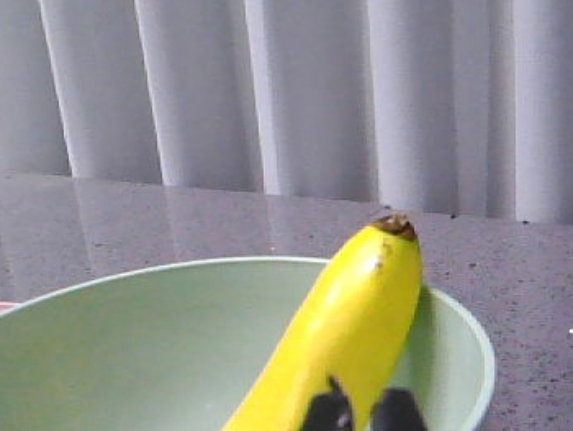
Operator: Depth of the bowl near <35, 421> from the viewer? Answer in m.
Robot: Approx. 0.306 metres.
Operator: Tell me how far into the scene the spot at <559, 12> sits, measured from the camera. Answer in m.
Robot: Approx. 0.601 metres.
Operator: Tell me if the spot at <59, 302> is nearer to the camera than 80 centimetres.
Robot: Yes.
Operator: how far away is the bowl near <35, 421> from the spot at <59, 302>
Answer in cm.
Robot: Approx. 4.6 centimetres.
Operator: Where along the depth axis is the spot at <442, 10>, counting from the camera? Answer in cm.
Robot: Approx. 66.6 centimetres.
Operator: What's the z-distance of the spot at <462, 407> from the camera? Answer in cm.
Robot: Approx. 25.5 centimetres.
